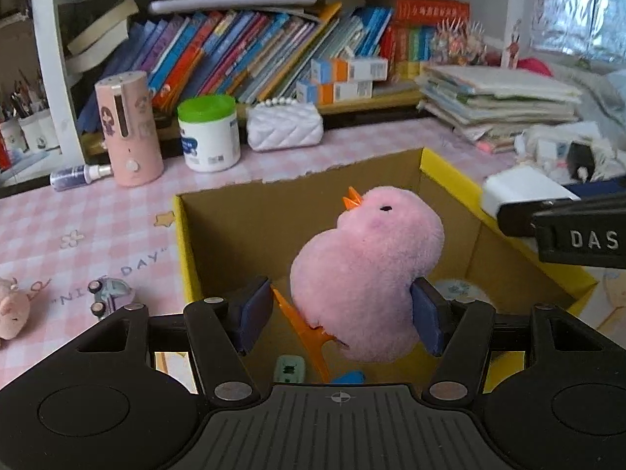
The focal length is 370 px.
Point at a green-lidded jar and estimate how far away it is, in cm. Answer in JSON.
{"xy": [208, 133], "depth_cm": 51.0}
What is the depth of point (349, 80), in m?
0.704
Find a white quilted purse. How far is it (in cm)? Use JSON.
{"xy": [285, 126], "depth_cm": 58.8}
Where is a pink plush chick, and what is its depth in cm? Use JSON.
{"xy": [366, 269], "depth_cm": 13.0}
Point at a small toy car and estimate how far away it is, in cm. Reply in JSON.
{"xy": [110, 293], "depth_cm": 27.9}
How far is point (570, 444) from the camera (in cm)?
4.0
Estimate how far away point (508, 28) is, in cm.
75.7
